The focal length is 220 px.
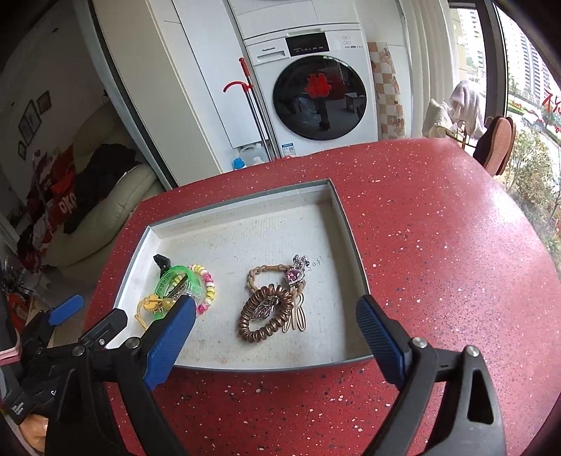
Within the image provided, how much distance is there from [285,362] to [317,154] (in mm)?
351

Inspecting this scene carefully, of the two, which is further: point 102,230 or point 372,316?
point 102,230

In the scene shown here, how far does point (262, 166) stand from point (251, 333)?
320 mm

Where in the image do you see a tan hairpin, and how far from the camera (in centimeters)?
(298, 316), 18.9 centimeters

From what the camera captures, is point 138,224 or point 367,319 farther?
point 138,224

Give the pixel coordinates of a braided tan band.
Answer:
[259,274]

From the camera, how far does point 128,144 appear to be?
1.039 meters

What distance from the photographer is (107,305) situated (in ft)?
0.898

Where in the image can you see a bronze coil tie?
(264, 312)

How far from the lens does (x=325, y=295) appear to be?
0.196 m

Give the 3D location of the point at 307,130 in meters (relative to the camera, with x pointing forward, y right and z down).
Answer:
(1.076, 0.182, -0.603)

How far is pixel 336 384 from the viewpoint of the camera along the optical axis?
0.467 ft

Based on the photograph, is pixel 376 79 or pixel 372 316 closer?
pixel 372 316

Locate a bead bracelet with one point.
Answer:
(206, 284)

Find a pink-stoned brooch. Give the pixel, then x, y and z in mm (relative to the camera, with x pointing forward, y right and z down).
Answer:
[296, 274], at (204, 21, 33)

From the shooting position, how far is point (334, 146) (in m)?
1.135

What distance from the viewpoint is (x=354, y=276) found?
18.9 centimetres

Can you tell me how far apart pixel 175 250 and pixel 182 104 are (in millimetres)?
754

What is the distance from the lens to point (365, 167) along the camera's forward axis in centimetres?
31.8

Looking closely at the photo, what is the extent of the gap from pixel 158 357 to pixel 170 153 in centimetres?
105.0

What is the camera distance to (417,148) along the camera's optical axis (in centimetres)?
31.8

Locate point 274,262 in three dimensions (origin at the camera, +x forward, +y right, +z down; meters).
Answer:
(0.238, 0.000, 0.025)
